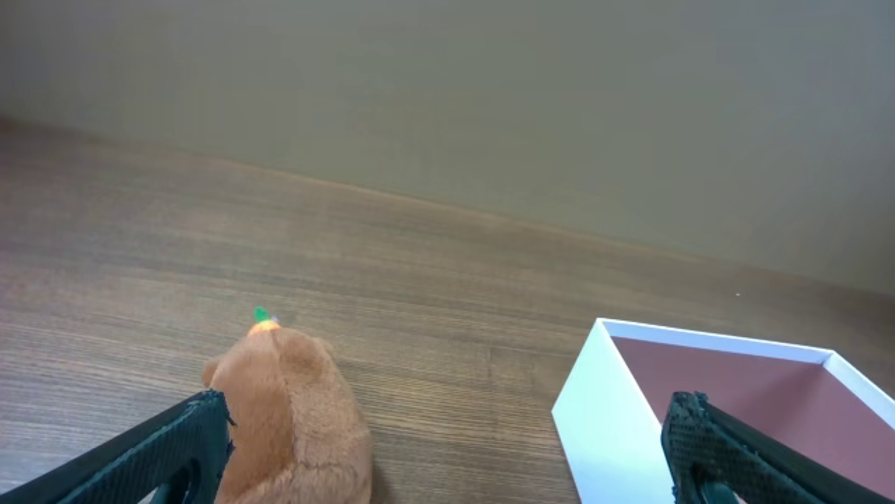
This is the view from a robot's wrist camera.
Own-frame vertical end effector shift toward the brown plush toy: Down
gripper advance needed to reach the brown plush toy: 0.060 m
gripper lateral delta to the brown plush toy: 0.062 m left
